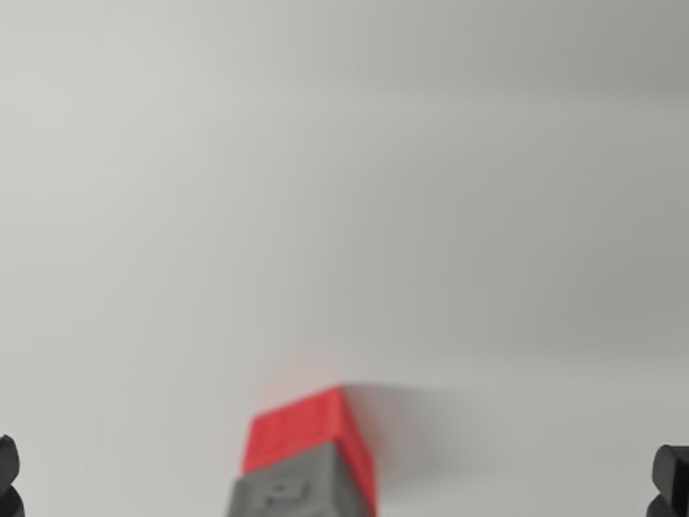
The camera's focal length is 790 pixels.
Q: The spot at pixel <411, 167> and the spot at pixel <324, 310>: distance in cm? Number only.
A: 9.0
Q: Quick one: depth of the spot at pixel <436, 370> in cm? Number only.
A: 44.2
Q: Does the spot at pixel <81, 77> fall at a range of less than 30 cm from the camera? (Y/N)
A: N
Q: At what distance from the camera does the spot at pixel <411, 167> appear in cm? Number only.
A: 41.0
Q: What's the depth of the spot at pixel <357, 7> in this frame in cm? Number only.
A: 38.9
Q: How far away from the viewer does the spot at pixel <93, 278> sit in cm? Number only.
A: 42.7
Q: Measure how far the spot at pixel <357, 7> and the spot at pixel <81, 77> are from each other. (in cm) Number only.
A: 14.1
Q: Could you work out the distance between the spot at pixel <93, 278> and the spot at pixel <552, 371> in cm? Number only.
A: 25.5
